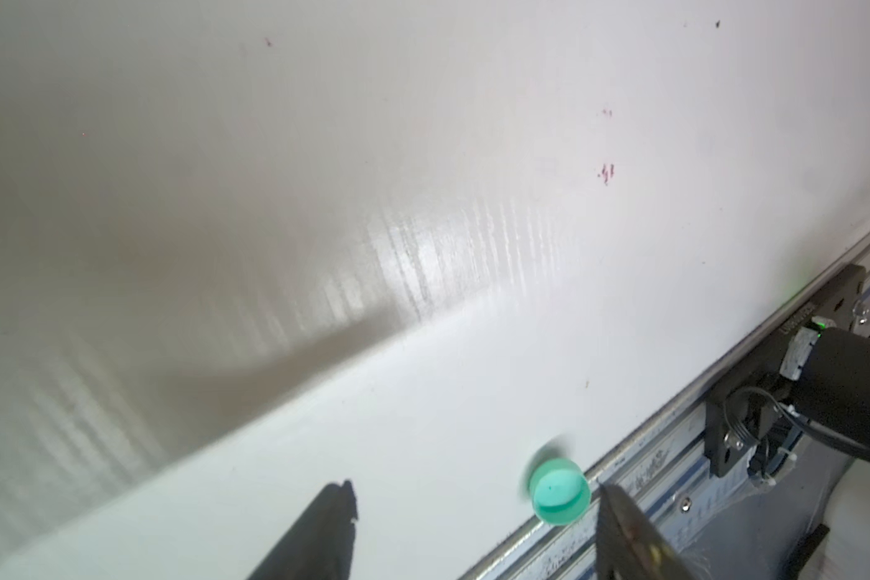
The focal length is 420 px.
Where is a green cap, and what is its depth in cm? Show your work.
Position in the image: (561, 495)
Opposite edges: (548, 460), (569, 522)
Span in pixels = √((569 - 548)² + (522 - 460)²) = 65 px
True span ≈ 3.0 cm
Depth = focal length · true span / span in pixels = 420 · 3.0 / 65 = 19.4 cm
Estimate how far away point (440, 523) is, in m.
0.162
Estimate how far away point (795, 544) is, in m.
0.461
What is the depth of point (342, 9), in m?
0.098
